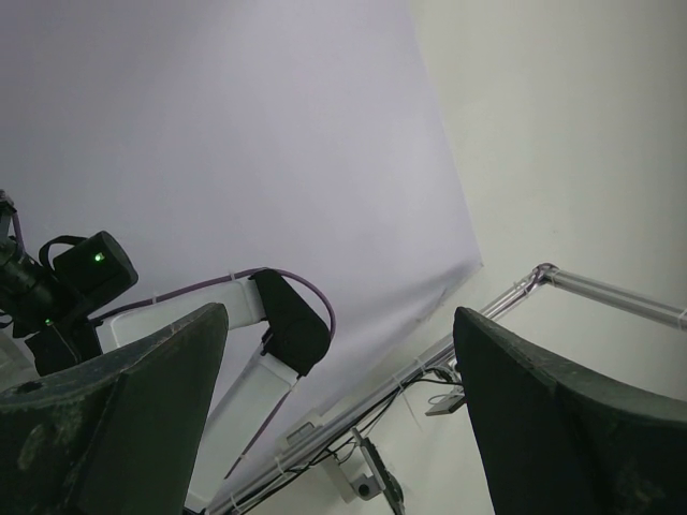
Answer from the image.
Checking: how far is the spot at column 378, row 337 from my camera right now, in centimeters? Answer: ~95.0 centimeters.
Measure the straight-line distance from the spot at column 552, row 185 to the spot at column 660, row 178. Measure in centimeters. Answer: ~52.7 centimeters.
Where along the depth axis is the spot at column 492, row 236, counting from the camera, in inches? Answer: ~42.5 inches.
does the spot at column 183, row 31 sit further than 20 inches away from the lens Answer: Yes.
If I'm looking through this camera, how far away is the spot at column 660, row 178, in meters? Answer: ~1.355 meters.
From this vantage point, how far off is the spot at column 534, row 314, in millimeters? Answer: ~1186 millimeters.
